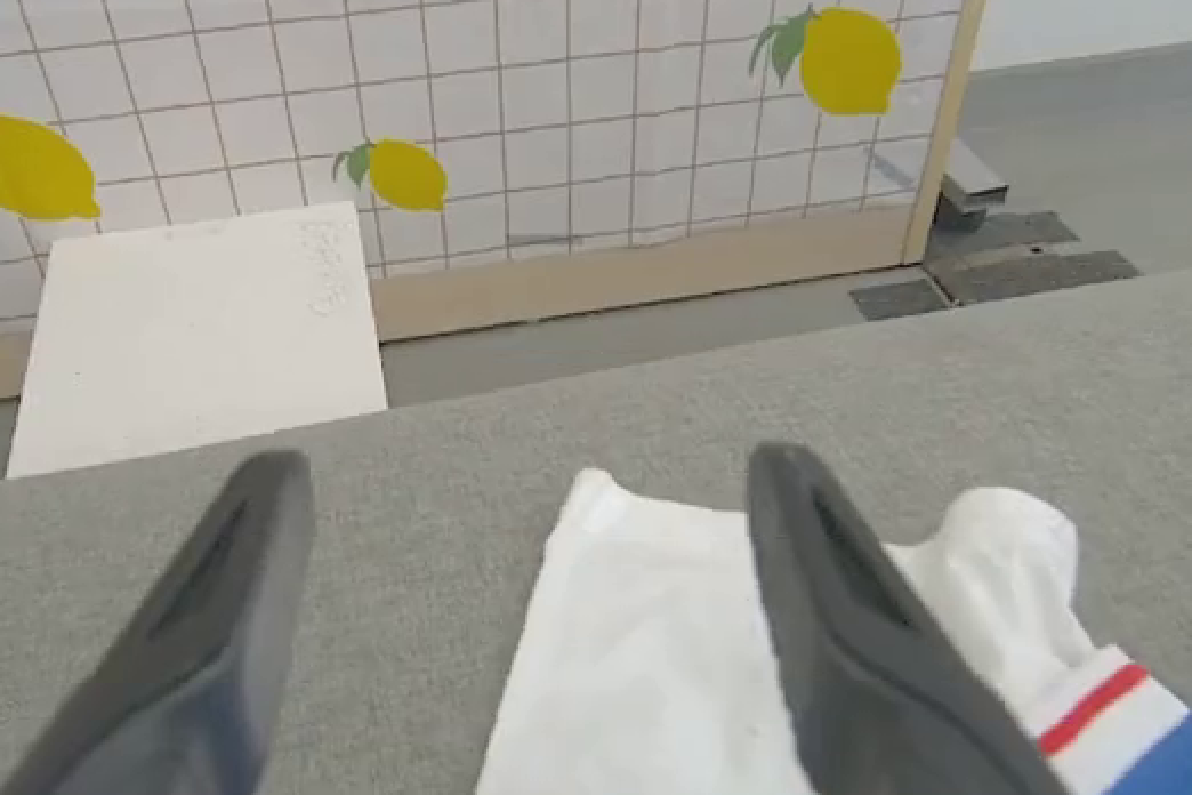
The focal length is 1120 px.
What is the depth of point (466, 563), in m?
0.293
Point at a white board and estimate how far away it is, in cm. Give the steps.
Pixel: (204, 316)
Edges: (30, 360), (368, 304)
Size in the image = sqrt((368 - 30)^2 + (360 - 304)^2) = 343 px
Actual size ≈ 21.9 cm
Distance from the camera = focal length * actual size / size in the image = 1120 * 21.9 / 343 = 71.5 cm
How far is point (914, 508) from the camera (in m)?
0.295
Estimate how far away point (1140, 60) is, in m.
1.097
